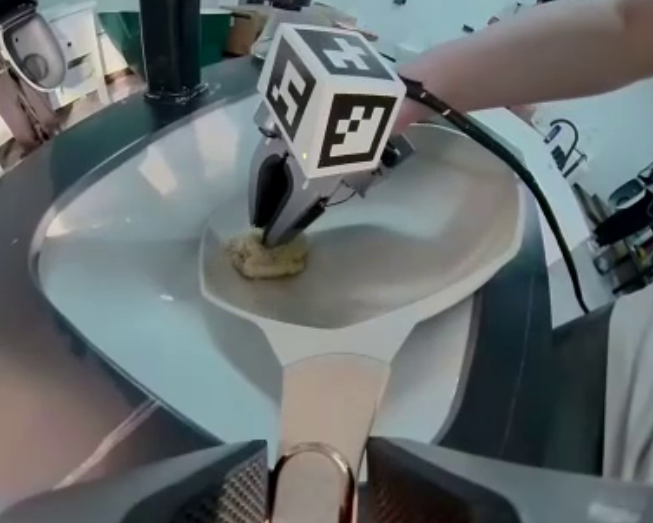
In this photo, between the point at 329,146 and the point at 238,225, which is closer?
the point at 329,146

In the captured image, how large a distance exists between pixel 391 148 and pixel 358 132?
64 millimetres

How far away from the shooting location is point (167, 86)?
0.723ft

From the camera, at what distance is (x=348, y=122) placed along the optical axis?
154 millimetres

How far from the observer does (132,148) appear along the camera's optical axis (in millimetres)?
187

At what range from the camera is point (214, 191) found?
0.288 m

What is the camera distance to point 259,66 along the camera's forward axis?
1.067 feet

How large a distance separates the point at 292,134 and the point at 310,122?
0.021 metres

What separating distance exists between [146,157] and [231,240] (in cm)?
11.7

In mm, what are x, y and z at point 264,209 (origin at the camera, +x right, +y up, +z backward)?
(-62, 54, -265)

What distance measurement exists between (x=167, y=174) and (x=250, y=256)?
0.382ft

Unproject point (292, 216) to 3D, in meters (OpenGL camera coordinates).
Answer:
(-0.030, 0.041, -0.236)

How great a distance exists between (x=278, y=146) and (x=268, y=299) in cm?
14.0

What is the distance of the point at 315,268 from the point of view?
279 mm

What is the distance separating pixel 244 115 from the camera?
28.8cm

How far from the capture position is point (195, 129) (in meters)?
0.238

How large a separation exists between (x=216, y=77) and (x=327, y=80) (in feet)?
0.782

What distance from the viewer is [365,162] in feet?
0.622

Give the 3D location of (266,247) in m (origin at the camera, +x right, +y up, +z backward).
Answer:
(-0.061, 0.015, -0.265)
